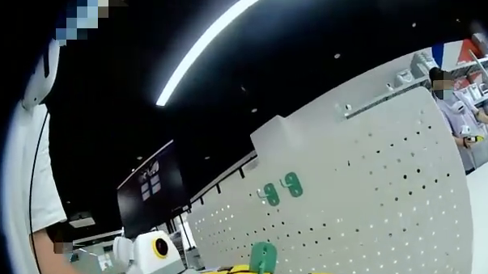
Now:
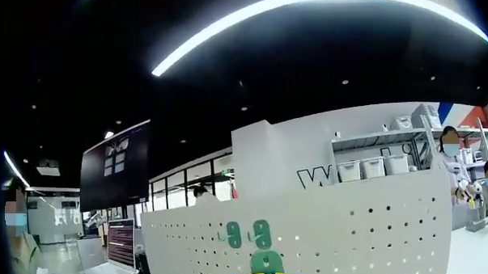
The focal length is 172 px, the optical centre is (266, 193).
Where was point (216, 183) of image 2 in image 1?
hidden
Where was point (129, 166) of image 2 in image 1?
[165, 184]
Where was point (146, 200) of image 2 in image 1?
[189, 207]
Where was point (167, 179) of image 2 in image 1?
[202, 197]
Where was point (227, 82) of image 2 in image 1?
[230, 91]
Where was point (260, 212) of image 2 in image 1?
[286, 166]
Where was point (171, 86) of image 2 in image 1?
[180, 110]
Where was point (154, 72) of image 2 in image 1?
[158, 102]
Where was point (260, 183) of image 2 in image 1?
hidden
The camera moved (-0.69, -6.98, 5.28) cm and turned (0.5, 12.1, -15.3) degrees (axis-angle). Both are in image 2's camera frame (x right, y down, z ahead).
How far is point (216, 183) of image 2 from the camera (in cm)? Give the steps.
Same point in image 1: hidden, so can't triangulate
Depth: about 392.7 cm
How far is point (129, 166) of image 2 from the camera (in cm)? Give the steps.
Same point in image 1: (165, 184)
Lens distortion: too large to triangulate
Depth: about 54.0 cm
